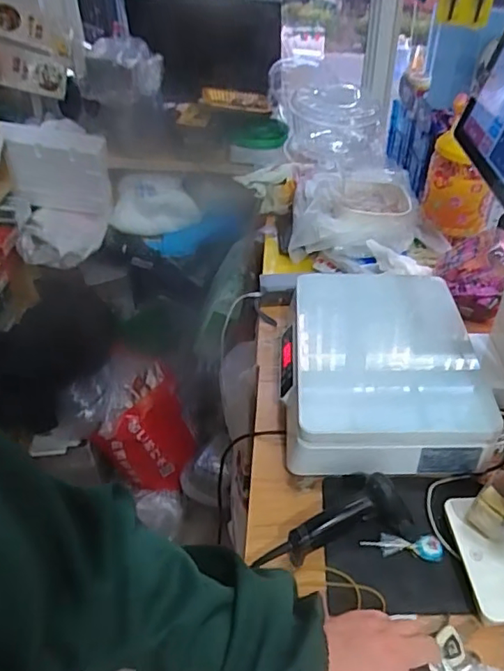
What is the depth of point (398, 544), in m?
0.633
